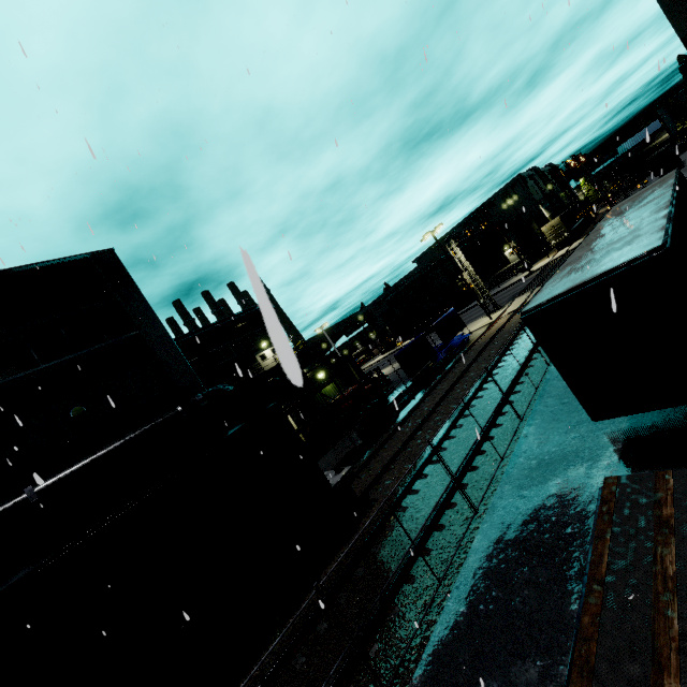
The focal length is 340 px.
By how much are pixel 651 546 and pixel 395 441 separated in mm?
13207

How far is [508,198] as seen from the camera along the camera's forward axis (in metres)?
74.9

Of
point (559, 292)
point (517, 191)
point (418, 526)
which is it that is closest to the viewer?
point (559, 292)

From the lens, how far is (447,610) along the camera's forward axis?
6.57 metres

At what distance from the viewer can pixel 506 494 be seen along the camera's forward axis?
8633mm

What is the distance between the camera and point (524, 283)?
42156mm

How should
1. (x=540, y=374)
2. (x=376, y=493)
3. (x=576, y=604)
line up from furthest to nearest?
(x=540, y=374) > (x=376, y=493) > (x=576, y=604)

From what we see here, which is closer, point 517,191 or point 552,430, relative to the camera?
point 552,430

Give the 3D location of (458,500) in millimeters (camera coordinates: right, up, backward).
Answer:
(3102, -4228, -9234)

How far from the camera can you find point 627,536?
429 cm

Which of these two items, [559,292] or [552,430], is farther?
[552,430]

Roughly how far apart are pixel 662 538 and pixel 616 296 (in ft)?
13.5

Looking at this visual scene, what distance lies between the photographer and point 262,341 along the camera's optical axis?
3700cm

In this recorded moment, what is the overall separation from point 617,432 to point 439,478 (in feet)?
16.3

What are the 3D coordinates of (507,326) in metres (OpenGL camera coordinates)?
(11.85, 1.20, -24.86)

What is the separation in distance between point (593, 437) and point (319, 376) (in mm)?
21853

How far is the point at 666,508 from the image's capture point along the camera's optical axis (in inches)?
169

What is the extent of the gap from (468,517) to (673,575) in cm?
527

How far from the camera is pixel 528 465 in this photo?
31.0 feet

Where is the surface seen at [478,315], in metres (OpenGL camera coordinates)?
(16.56, 3.50, -42.22)

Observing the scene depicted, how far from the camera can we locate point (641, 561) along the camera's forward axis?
3920 millimetres

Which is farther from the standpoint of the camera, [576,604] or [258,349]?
[258,349]

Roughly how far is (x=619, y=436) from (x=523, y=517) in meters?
3.31
